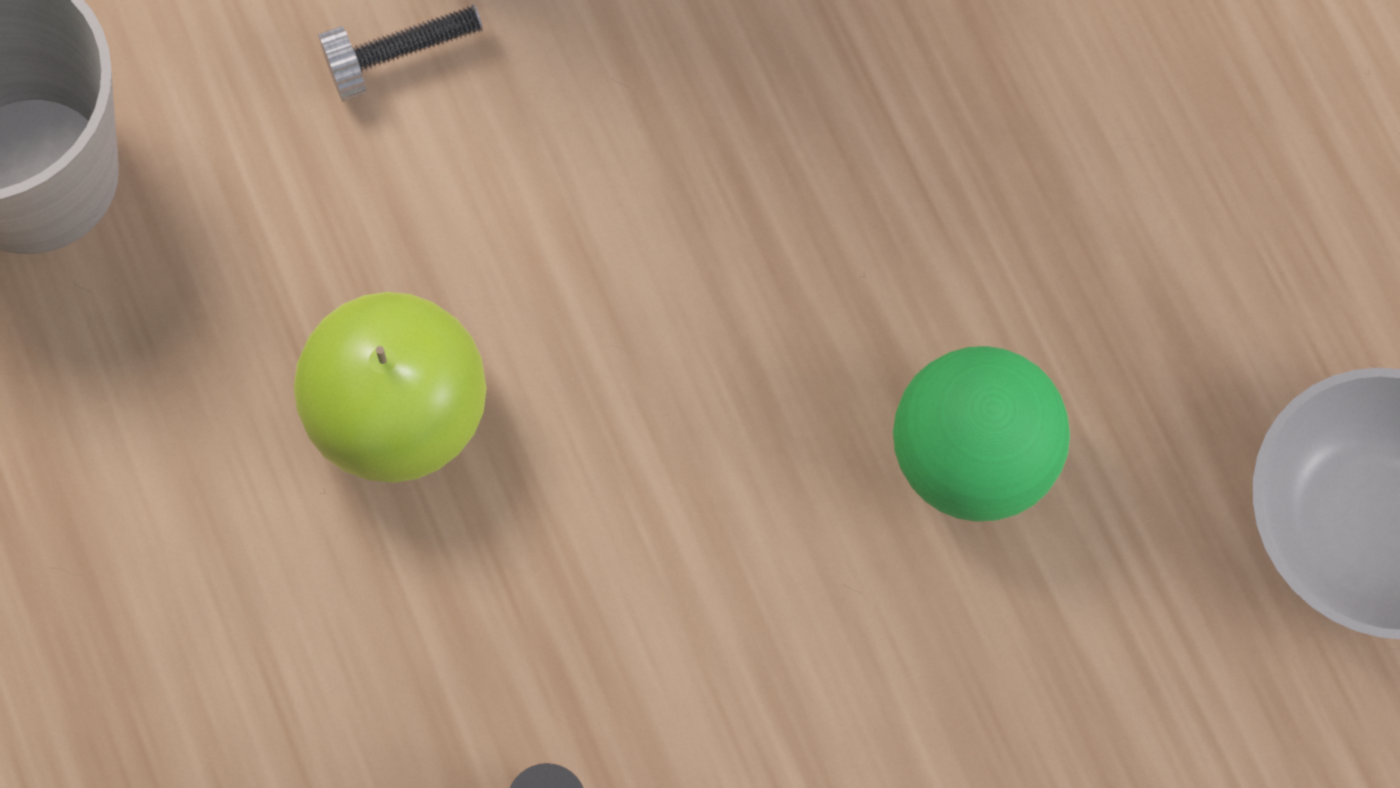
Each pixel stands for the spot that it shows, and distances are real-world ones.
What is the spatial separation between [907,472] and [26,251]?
0.977ft

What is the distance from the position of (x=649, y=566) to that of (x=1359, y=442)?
235 mm

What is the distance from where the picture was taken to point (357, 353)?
762mm

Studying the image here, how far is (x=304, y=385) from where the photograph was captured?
77.1cm

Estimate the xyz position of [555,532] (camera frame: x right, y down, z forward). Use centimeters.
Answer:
(-4.6, 4.5, 80.4)

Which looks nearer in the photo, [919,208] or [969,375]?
[969,375]

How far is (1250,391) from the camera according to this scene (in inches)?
32.50

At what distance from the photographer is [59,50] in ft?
2.645

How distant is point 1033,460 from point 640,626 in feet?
0.445

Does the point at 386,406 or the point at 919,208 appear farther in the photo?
the point at 919,208

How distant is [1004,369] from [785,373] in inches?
3.29

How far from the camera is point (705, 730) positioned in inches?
30.94

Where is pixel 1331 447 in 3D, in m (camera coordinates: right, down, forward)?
(0.206, 0.017, 0.815)

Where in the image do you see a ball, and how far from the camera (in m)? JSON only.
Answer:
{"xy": [981, 433], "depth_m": 0.761}

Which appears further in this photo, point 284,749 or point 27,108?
point 27,108

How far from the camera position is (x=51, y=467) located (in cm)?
80.5

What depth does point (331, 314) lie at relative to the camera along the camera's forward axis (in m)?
0.780

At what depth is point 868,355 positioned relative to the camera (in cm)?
82.5
